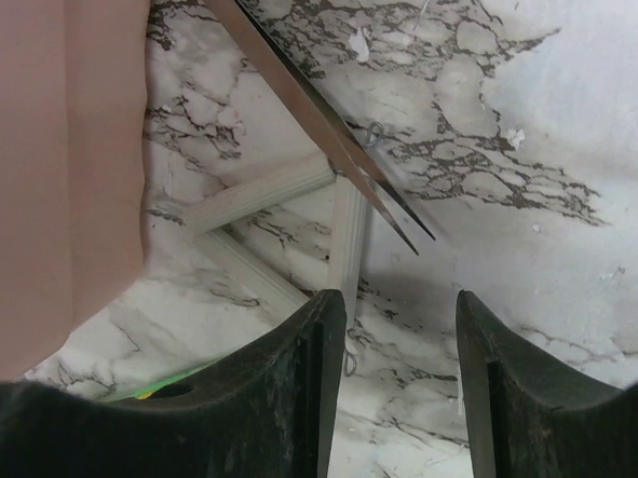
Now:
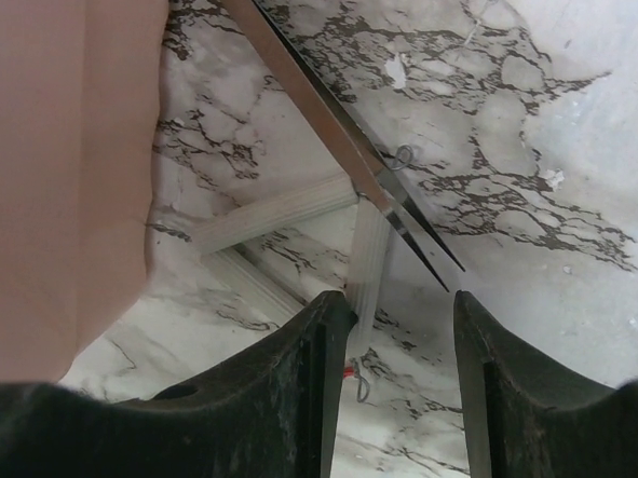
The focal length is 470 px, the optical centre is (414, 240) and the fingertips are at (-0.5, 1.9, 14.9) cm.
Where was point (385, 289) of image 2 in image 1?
[366, 260]
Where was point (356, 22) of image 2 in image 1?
[320, 1]
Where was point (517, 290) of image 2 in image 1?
[490, 253]
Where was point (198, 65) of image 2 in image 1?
[180, 54]
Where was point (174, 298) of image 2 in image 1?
[171, 279]
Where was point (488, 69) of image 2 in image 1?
[444, 36]
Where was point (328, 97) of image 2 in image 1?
[299, 76]
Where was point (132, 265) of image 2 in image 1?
[129, 250]
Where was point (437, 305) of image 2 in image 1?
[414, 272]
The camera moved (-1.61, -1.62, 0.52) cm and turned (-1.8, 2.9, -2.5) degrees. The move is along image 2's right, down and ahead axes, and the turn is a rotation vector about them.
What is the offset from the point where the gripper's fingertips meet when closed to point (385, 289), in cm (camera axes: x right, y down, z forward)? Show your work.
In image 1: (366, 260)
Lens distortion: small
Corrected for the turn = (366, 260) rotated by (1.8, -2.9, 2.5) degrees = (341, 243)
Disparity in y = 243 - 289 = -46 px
Pixels from centre = 243 - 240 = 3 px
Depth = (focal length · move down - pixels from centre · move ahead) / disparity = (470 · (-1.62) - 3 · 0.52) / (-46) = (-761.4 - 1.56) / (-46) = -762.96 / (-46) = 16.6 cm
Right of the camera = (x - centre x) · depth / focal length = (385 - 414) · 16.6 / 470 = -1.0 cm
Down from the camera = (y - centre y) · depth / focal length = (289 - 240) · 16.6 / 470 = 1.7 cm
Offset = (right, down, depth) - fingertips = (-1.0, 1.7, 16.6) - (-0.5, 1.9, 14.9) = (-0.5, -0.2, 1.7) cm
Would closing now pinch that exact spot? maybe
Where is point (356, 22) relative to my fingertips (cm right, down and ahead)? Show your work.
In image 1: (320, 1)
Lens distortion: small
Corrected for the turn = (320, 1) rotated by (1.8, -2.9, 2.5) degrees = (304, -25)
Disparity in x = 304 - 356 = -52 px
Pixels from centre = 304 - 414 = -110 px
Depth = (focal length · move right - pixels from centre · move ahead) / disparity = (470 · (-1.61) - (-110) · 0.52) / (-52) = (-756.7 - (-57.2)) / (-52) = -699.5 / (-52) = 13.5 cm
Right of the camera = (x - centre x) · depth / focal length = (356 - 414) · 13.5 / 470 = -1.7 cm
Down from the camera = (y - centre y) · depth / focal length = (22 - 240) · 13.5 / 470 = -6.3 cm
Offset = (right, down, depth) - fingertips = (-1.7, -6.3, 13.5) - (-0.5, 1.9, 14.9) = (-1.2, -8.2, -1.4) cm
Would closing now pinch that exact spot? no
